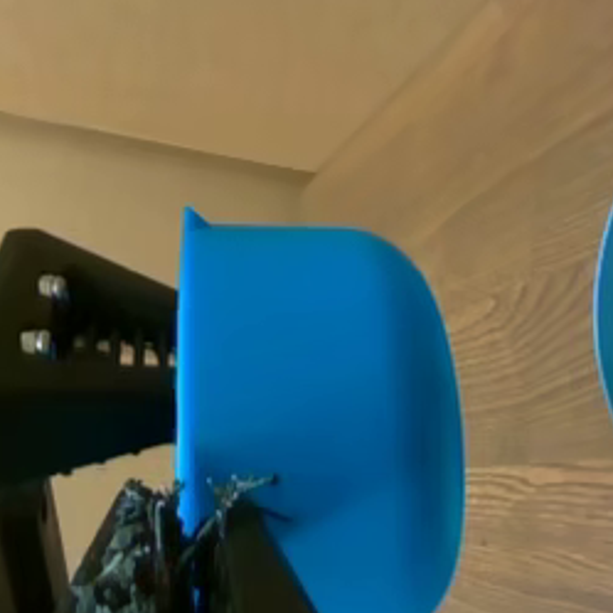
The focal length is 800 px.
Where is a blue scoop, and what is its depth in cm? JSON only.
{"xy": [316, 368], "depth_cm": 10.4}
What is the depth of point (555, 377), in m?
0.507
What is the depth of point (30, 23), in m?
0.727
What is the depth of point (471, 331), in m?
0.615
